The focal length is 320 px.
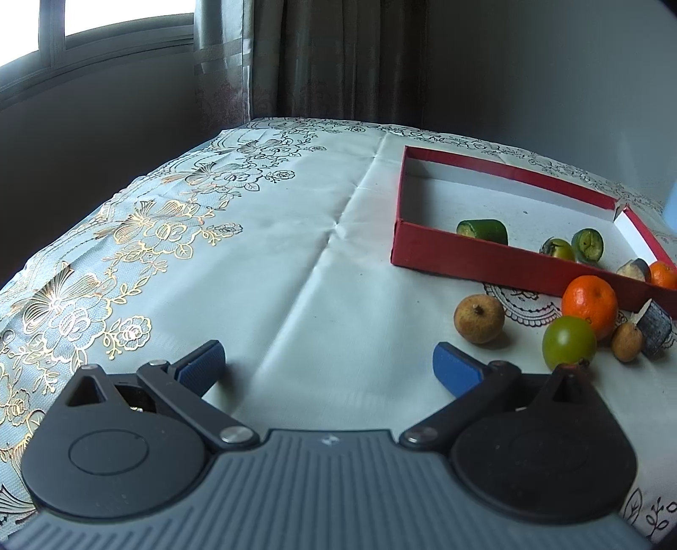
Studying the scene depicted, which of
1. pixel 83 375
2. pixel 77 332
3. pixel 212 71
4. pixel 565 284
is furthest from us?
pixel 212 71

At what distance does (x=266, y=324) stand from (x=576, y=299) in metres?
0.191

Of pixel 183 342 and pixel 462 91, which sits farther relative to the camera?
pixel 462 91

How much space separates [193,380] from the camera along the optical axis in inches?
4.10

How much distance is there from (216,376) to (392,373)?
8.3cm

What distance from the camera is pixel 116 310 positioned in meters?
0.170

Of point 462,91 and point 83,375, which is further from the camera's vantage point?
point 462,91

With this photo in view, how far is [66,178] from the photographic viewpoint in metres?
0.499

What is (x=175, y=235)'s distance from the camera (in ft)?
0.787

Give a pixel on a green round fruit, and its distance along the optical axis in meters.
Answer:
[568, 343], 0.127 meters

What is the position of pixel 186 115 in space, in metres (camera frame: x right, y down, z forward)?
(-0.357, -0.380, 0.663)

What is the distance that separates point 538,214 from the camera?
28.6 cm

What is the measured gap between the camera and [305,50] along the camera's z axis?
0.592 metres

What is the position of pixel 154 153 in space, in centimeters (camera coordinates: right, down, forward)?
(-42.7, -27.7, 64.7)

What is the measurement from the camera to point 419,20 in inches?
36.58

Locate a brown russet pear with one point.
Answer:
(479, 317)

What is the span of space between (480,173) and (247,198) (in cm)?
25.8

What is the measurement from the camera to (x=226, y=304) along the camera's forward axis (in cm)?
18.1

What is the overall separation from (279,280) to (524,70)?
3.941 ft
